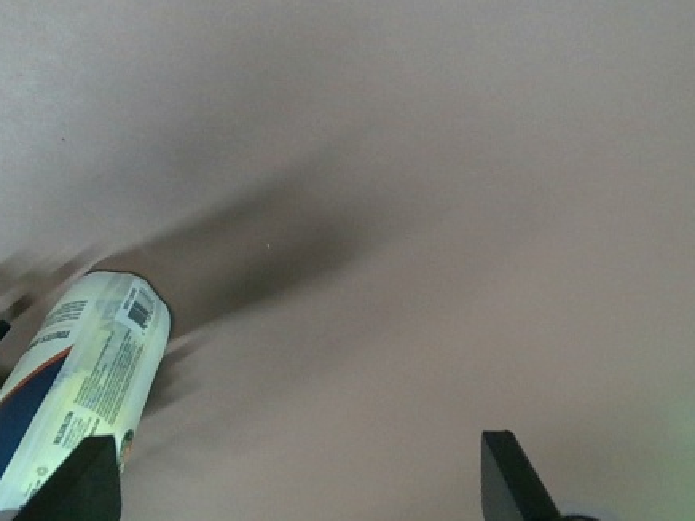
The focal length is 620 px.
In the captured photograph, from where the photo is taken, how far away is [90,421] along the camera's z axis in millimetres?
300

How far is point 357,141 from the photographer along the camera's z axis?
351mm

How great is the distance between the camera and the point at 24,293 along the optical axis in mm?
401

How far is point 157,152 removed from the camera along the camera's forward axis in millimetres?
351

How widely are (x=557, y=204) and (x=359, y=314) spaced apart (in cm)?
14.5

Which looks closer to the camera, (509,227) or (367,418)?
(509,227)

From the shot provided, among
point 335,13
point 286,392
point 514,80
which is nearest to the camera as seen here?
point 335,13

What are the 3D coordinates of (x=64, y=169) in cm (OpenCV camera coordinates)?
(-16.6, -5.3, 35.5)

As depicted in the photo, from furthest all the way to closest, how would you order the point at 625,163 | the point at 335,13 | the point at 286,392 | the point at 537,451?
the point at 537,451, the point at 286,392, the point at 625,163, the point at 335,13

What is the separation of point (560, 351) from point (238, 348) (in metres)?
0.226

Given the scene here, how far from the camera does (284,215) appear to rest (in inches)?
14.82

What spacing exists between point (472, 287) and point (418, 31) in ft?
0.563

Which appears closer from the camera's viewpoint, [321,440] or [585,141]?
[585,141]

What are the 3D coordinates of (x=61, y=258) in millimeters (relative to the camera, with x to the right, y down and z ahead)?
(-181, -1, 388)

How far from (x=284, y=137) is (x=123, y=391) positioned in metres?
0.162

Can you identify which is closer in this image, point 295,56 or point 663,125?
point 295,56

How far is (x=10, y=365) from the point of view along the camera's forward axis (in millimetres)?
432

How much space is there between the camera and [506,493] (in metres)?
0.128

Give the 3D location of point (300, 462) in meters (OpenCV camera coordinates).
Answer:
(-0.037, 0.159, 0.496)

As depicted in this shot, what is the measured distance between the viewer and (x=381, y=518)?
0.536 m

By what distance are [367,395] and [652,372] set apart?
8.23 inches

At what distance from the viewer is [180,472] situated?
499 mm

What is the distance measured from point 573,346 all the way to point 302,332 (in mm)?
191
